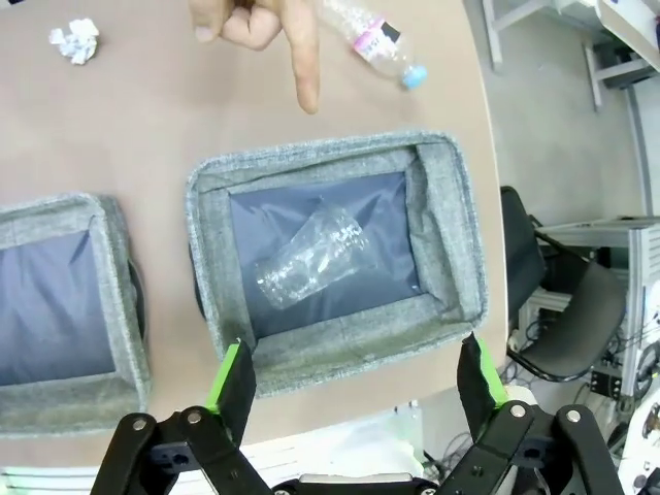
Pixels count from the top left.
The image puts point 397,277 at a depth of 44.7 cm.
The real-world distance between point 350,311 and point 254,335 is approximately 11.3 cm.
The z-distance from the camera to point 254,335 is 39.2 cm.
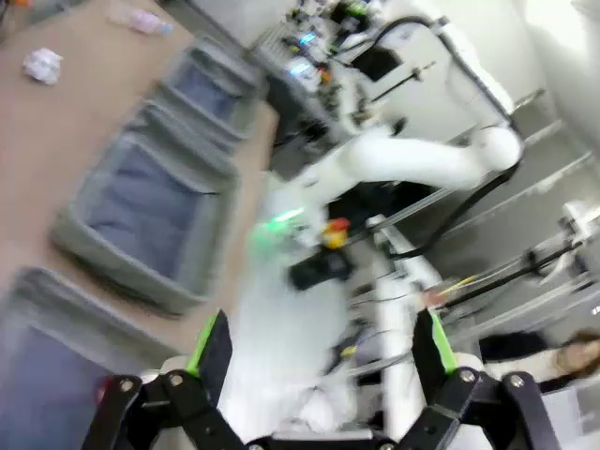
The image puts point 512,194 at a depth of 279.1 cm.
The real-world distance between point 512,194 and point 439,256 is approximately 94.0 cm.
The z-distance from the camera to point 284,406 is 68.6 cm.
